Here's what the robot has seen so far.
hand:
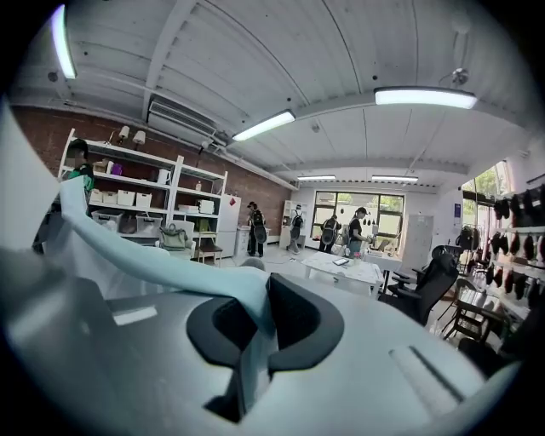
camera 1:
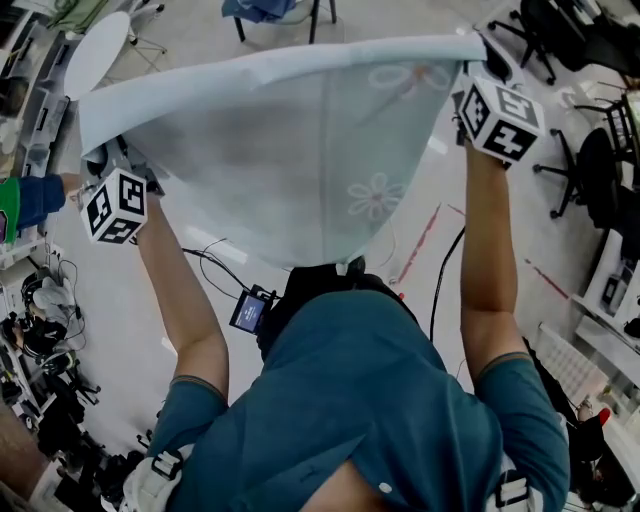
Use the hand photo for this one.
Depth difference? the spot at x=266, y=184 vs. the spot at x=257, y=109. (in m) ~3.05 m
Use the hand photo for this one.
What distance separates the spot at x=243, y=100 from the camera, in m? ~1.60 m
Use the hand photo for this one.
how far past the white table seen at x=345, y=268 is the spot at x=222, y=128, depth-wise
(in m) ~1.22 m
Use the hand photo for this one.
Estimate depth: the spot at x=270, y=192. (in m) ~5.11 m
